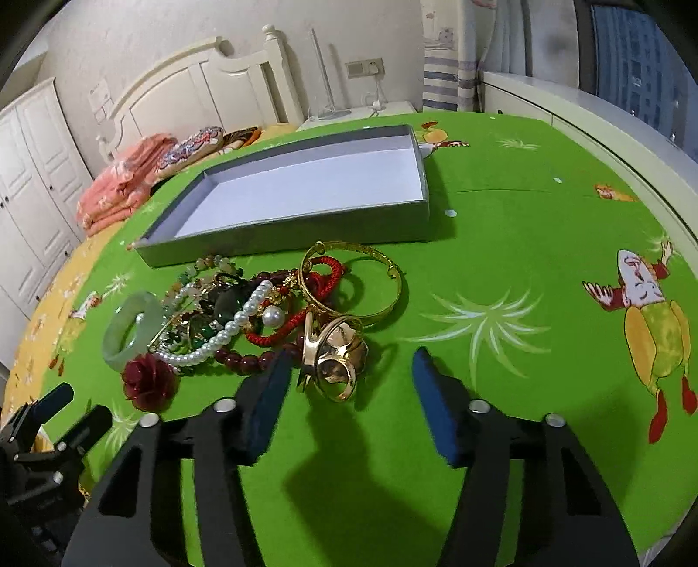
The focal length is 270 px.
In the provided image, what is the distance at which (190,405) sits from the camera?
13.1 cm

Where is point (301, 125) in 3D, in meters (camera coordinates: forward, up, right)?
(1.072, 0.757, -0.232)

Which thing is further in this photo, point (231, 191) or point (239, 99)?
point (239, 99)

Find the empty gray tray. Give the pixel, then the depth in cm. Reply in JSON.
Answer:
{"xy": [287, 230], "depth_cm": 18.6}

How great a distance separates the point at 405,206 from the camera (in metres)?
0.160

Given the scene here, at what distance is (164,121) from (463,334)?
1.815 meters

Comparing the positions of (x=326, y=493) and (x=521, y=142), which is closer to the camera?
(x=326, y=493)

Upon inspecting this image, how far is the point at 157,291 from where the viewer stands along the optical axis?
0.212 meters

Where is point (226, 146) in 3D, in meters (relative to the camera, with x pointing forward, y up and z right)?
(0.972, 0.623, -0.546)

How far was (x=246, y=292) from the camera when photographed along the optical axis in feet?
0.536

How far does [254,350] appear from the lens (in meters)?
0.148

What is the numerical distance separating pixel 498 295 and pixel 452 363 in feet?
0.165

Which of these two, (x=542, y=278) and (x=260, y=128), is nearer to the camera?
(x=542, y=278)

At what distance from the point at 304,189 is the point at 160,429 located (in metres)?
0.244

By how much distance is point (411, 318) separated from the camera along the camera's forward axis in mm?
142

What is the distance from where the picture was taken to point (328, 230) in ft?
0.597

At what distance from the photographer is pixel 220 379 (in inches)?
5.54

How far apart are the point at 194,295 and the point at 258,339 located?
5.8 cm
